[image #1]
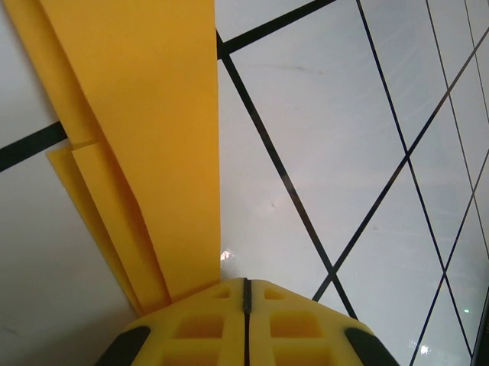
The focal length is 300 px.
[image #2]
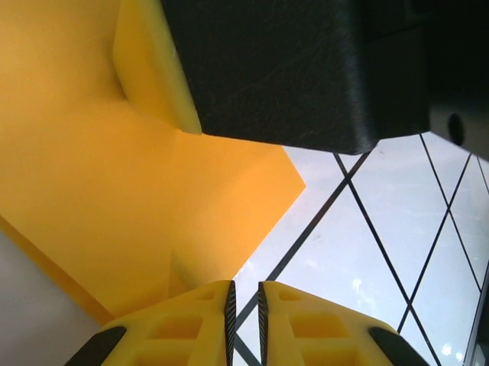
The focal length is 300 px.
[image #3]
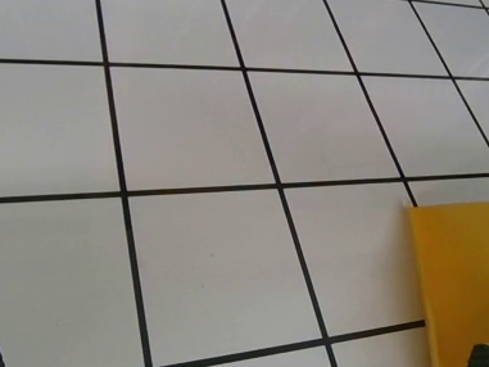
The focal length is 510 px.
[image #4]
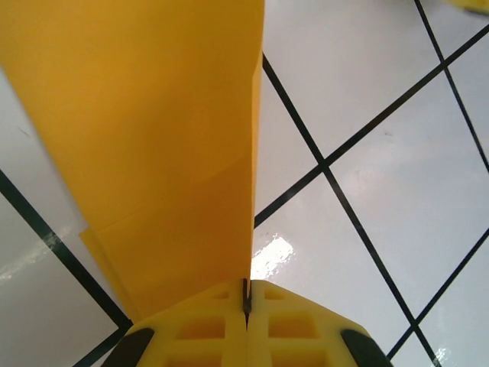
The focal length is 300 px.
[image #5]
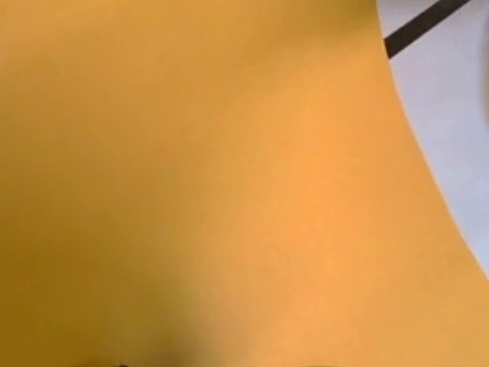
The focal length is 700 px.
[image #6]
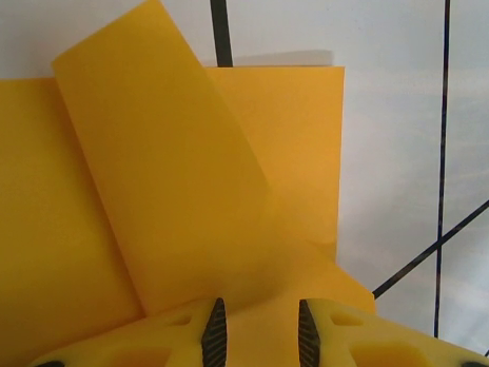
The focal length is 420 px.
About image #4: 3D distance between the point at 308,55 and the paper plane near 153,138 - 7.7cm
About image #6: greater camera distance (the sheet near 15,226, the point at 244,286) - the point at 244,286
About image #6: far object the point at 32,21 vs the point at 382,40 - the point at 382,40
